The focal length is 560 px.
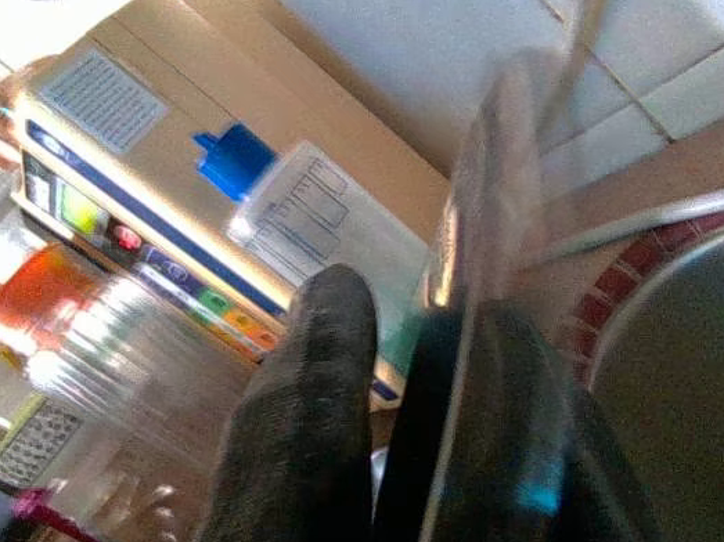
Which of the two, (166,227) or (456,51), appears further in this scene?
(456,51)

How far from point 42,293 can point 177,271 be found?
0.086 m

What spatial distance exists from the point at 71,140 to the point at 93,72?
0.123ft

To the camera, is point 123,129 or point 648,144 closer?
point 123,129

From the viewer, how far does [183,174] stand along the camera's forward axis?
29.1 cm

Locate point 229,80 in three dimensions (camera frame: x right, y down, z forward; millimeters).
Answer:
(-77, -111, 322)

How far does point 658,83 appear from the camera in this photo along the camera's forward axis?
314 millimetres

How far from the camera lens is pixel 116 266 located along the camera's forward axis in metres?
0.381

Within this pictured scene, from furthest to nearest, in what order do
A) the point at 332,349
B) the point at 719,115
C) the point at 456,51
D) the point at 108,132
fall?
the point at 456,51, the point at 719,115, the point at 108,132, the point at 332,349

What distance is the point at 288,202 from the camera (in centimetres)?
24.8

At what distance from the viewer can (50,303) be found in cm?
34.6

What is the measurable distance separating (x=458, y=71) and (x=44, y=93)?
24.5 cm

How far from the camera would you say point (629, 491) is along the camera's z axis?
2.52 inches

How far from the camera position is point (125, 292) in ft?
1.198

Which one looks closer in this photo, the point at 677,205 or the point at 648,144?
the point at 677,205

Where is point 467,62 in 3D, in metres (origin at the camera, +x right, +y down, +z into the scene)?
(0.068, -0.136, 0.360)

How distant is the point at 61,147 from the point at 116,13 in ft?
0.260

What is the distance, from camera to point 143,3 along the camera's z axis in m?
0.307

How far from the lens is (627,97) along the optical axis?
0.328 meters

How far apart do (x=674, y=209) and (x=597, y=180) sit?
0.324ft

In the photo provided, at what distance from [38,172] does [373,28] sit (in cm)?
22.9

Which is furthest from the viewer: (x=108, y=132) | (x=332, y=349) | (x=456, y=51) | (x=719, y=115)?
(x=456, y=51)

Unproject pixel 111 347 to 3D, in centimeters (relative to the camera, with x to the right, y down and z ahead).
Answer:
(-15.8, 4.8, 35.3)
